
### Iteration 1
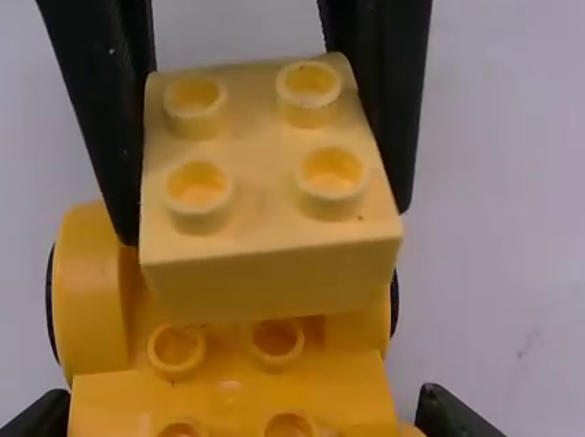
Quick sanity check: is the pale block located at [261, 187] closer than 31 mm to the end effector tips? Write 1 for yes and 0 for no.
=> 0

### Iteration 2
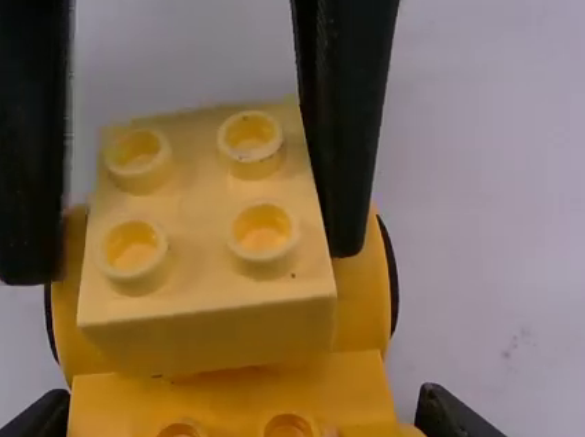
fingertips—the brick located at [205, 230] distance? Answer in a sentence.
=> The gap from the gripper tips to the brick located at [205, 230] is around 40 mm.

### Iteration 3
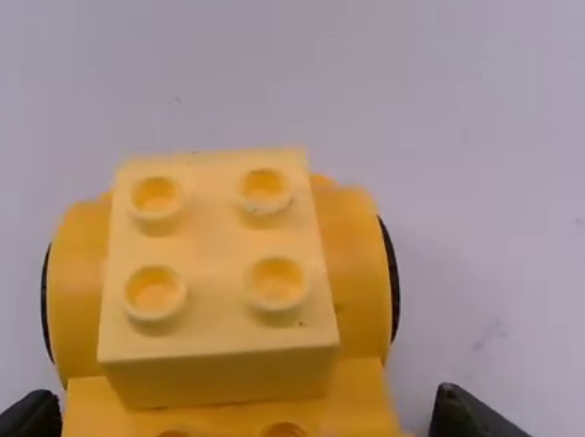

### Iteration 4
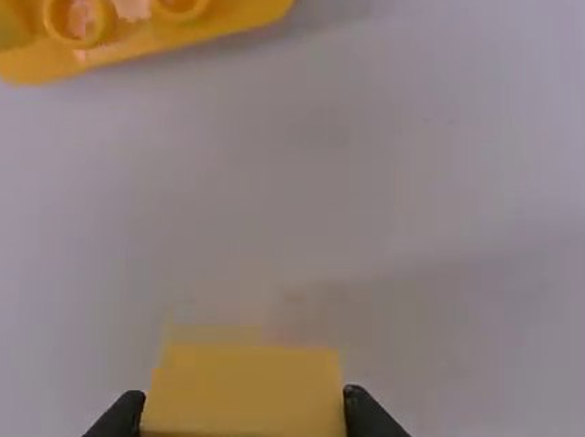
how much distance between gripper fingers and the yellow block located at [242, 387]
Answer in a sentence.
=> The yellow block located at [242, 387] sits 10 mm from the gripper's fingertips.
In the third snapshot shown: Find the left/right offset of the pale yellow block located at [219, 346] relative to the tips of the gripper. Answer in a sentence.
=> Seen from the wrist camera, the pale yellow block located at [219, 346] is offset from the fingertips by 3 mm left.
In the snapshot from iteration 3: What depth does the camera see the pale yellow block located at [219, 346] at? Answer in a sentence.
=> The pale yellow block located at [219, 346] is at a depth of 70 mm.

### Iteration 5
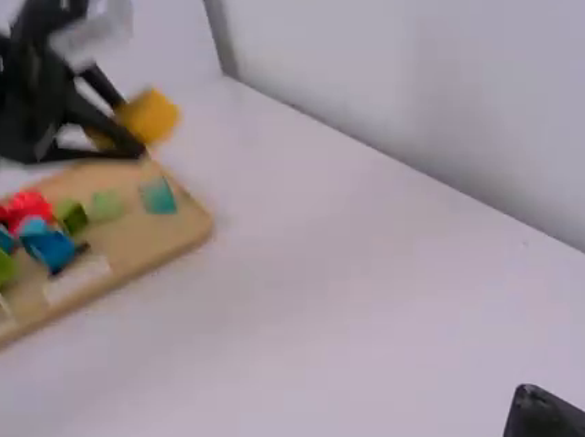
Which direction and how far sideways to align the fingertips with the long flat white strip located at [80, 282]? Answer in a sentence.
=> The lateral shift required before the jaws line up with the long flat white strip located at [80, 282] is 154 mm left.

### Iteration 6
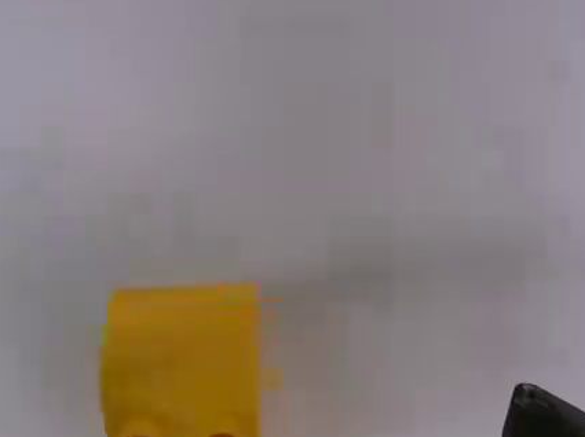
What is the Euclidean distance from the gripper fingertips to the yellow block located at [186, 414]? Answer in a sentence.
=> The separation between the fingertips and the yellow block located at [186, 414] measures 12 mm.
